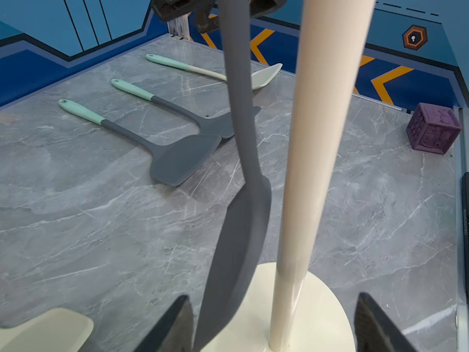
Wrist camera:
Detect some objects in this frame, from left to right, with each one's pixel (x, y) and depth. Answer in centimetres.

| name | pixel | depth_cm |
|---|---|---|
| gray spatula | [172, 164] | 37.4 |
| purple cube | [432, 128] | 44.2 |

